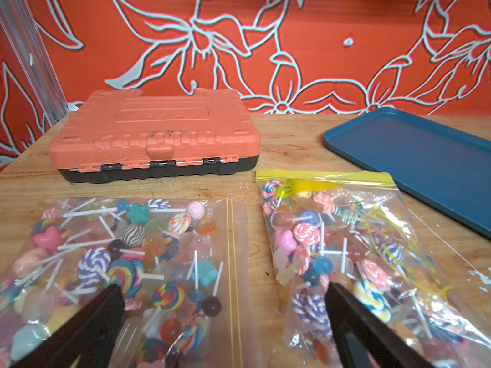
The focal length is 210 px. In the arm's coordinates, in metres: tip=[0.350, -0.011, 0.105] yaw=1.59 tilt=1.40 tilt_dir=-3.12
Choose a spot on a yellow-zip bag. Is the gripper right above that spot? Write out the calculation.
Yellow-zip bag: pixel (341, 247)
Where the gripper would land: (219, 360)
Offset right in the image ≈ 0.108 m
Offset up in the image ≈ 0.069 m
Image right, in the arm's axes = (cos(yaw), sin(yaw)) = (cos(1.59), sin(1.59)) = (-0.019, 1.000)
Image up, in the arm's axes = (-sin(yaw), cos(yaw)) = (-1.000, -0.019)
Move = offset right × image right + offset up × image up = 0.108 × (-0.019, 1.000) + 0.069 × (-1.000, -0.019) = (-0.071, 0.107) m
Goal = tip + move = (0.350, -0.011) + (-0.071, 0.107) = (0.279, 0.096) m
Distance to move = √((-0.071)² + 0.107²) = 0.128 m
Lined up (within 0.02 m)? 0.128 ≥ 0.02, so no
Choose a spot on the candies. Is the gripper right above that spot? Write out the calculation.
Candies: pixel (126, 240)
Where the gripper would land: (219, 360)
Offset right in the image ≈ -0.088 m
Offset up in the image ≈ 0.076 m
Image right, in the arm's axes = (cos(yaw), sin(yaw)) = (cos(1.59), sin(1.59)) = (-0.019, 1.000)
Image up, in the arm's axes = (-sin(yaw), cos(yaw)) = (-1.000, -0.019)
Move = offset right × image right + offset up × image up = -0.088 × (-0.019, 1.000) + 0.076 × (-1.000, -0.019) = (-0.074, -0.089) m
Goal = tip + move = (0.350, -0.011) + (-0.074, -0.089) = (0.276, -0.100) m
Distance to move = √((-0.074)² + (-0.089)²) = 0.116 m
Lined up (within 0.02 m)? 0.116 ≥ 0.02, so no
